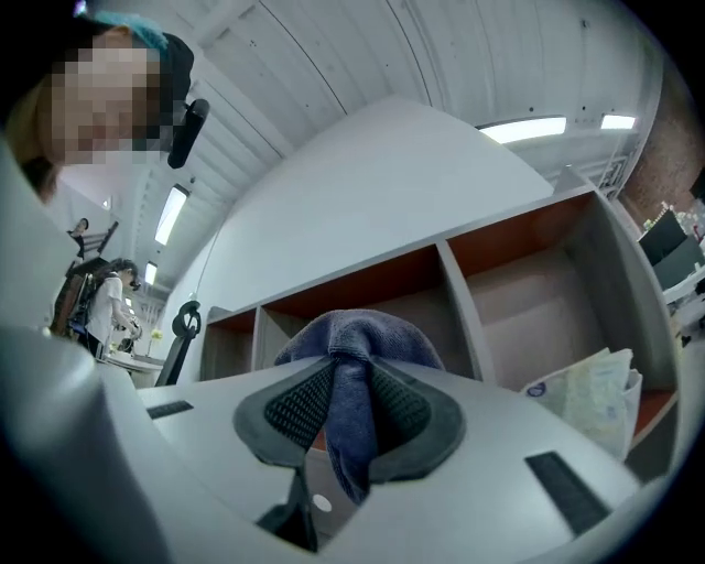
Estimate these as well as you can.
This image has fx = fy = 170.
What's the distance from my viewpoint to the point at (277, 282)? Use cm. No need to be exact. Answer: Roughly 51 cm
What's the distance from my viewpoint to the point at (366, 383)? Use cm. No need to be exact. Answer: Roughly 10 cm
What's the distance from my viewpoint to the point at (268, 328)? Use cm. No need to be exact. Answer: Roughly 28 cm
